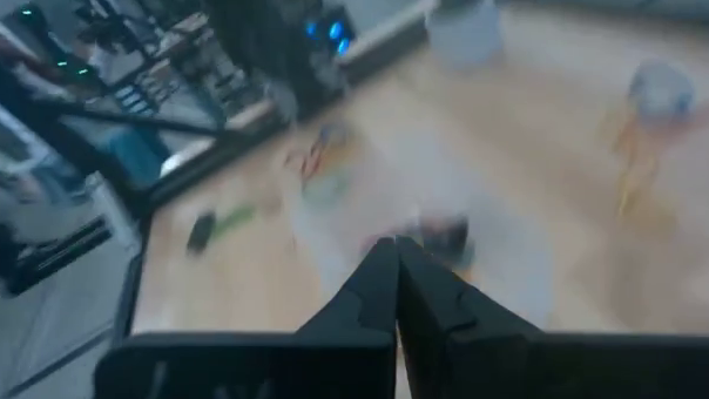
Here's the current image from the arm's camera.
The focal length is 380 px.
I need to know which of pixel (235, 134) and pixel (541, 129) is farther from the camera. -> pixel (235, 134)
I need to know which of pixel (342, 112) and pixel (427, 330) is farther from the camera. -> pixel (342, 112)
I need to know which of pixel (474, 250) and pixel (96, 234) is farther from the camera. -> pixel (96, 234)
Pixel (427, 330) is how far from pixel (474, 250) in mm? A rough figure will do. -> 268 millimeters
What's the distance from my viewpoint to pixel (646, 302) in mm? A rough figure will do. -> 242 millimeters
